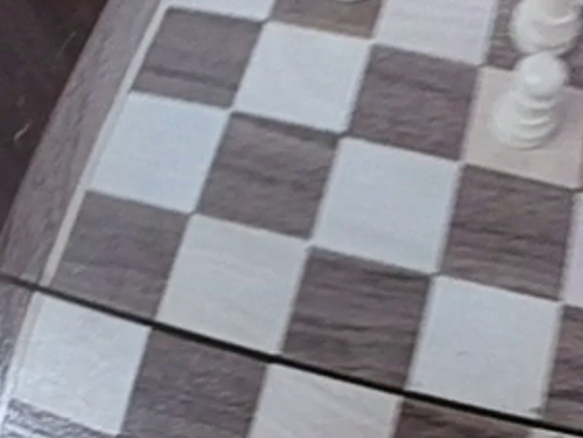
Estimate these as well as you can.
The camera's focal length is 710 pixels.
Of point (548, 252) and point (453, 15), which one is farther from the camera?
point (453, 15)
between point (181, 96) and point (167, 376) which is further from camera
point (181, 96)
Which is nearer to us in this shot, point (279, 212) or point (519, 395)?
point (519, 395)
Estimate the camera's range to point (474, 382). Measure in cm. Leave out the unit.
15.2
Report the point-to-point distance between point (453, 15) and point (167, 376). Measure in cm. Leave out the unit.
12.2
